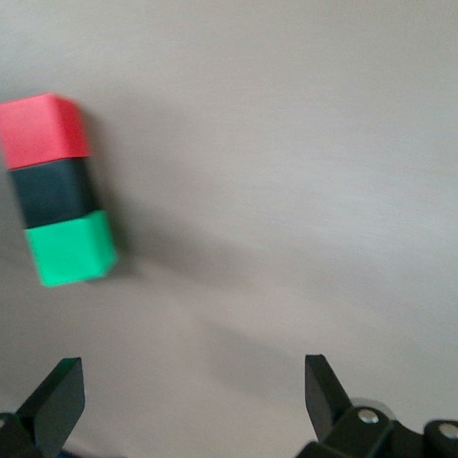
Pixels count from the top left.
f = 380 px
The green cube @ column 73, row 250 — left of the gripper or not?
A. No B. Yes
B
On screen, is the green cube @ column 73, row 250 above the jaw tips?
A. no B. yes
B
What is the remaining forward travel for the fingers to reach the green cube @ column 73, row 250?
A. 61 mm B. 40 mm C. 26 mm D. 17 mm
A
